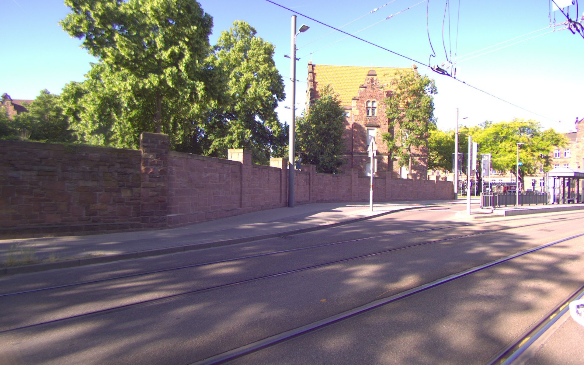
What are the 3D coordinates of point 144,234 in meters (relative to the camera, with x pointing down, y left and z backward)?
(1.25, 3.95, -7.91)

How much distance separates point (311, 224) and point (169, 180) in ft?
16.0

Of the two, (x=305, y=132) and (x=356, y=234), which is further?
(x=305, y=132)

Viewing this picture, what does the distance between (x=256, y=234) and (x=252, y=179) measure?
5728 mm

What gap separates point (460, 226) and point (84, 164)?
12.5m

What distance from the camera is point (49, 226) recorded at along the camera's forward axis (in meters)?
7.59

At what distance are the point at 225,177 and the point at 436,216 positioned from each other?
10.0 metres

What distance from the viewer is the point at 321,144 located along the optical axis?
26.8 meters

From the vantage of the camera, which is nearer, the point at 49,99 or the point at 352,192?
the point at 352,192

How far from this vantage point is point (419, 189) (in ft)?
104

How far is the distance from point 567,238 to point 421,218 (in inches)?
210

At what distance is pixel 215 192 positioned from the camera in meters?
11.4

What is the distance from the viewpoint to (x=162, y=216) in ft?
29.6

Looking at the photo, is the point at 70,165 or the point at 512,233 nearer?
the point at 70,165

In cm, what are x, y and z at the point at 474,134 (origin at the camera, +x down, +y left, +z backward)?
(-866, -3264, -5416)

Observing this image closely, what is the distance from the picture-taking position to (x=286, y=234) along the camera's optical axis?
29.9 ft

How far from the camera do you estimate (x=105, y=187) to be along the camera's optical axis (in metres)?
8.32

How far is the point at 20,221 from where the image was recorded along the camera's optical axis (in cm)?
735

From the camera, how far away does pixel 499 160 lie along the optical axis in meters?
46.1

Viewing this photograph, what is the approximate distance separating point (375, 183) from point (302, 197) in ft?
30.8

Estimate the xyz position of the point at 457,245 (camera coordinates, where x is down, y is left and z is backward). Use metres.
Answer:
(1.49, -4.14, -7.59)

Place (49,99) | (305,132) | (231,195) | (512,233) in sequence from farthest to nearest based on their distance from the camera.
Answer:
(49,99), (305,132), (231,195), (512,233)

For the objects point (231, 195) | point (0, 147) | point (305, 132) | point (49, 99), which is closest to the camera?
point (0, 147)
